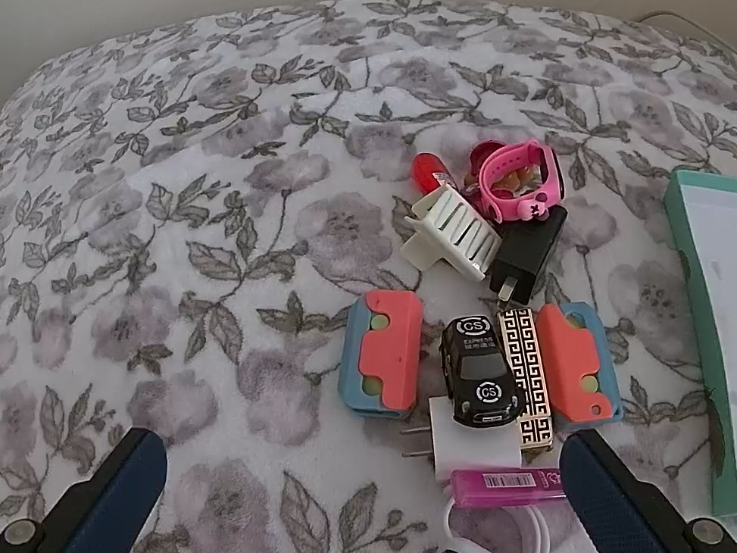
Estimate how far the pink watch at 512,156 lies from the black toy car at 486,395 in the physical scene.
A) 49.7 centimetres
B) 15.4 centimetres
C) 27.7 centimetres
B
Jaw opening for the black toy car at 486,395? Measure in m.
0.030 metres.
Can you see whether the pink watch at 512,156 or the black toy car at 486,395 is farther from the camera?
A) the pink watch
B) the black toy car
A
